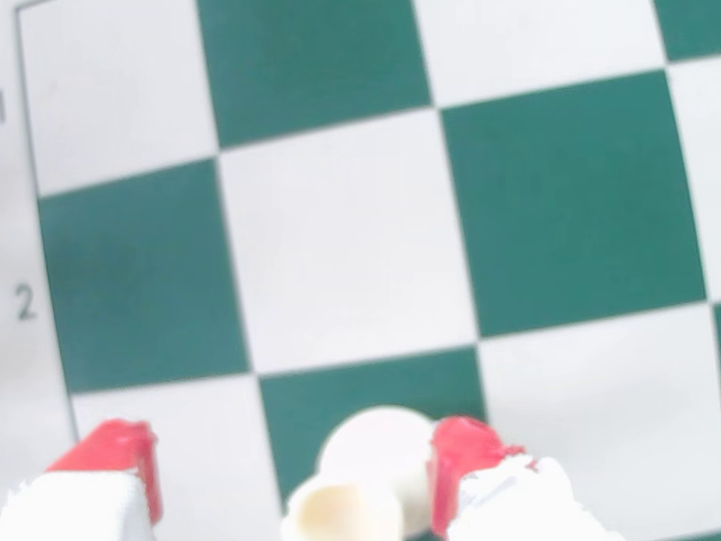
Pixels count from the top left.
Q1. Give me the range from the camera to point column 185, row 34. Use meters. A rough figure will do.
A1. 0.16 m

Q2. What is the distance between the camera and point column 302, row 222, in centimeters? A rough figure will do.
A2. 15 cm

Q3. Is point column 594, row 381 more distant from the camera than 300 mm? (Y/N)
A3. N

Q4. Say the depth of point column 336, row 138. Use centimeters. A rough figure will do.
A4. 15 cm

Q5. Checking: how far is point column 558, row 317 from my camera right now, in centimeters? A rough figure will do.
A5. 15 cm

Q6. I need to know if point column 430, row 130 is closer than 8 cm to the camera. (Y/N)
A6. N

